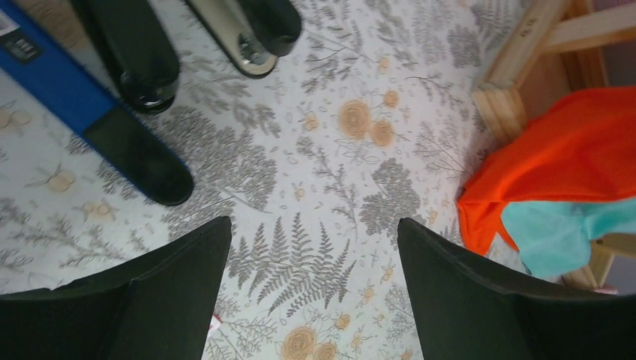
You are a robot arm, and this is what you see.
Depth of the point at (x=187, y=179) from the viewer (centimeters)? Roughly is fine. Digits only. 21
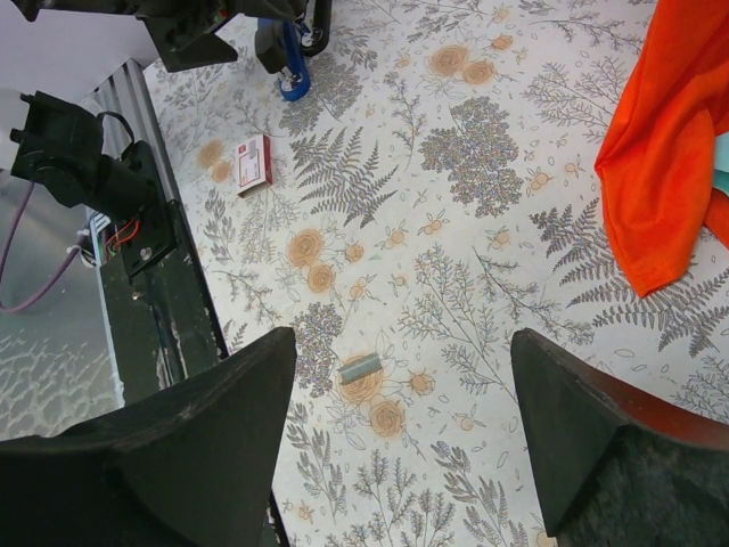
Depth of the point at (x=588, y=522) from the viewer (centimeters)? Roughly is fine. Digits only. 9
